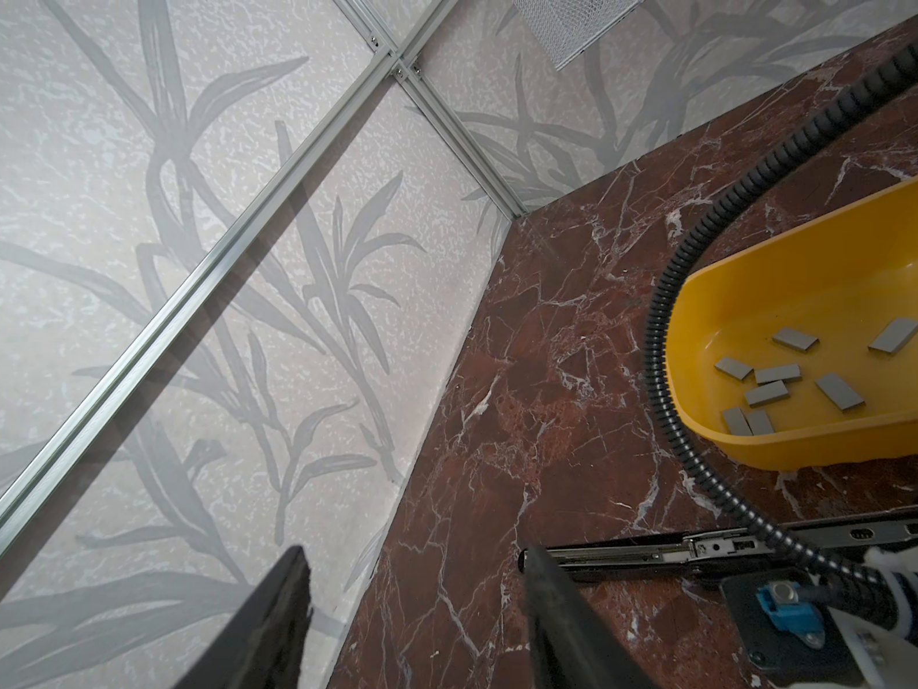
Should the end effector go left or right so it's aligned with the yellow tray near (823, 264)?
Right.

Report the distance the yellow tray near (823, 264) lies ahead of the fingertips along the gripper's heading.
Roughly 238 millimeters.

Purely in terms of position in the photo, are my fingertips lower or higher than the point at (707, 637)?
Higher.

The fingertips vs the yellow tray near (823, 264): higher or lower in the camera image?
Lower.

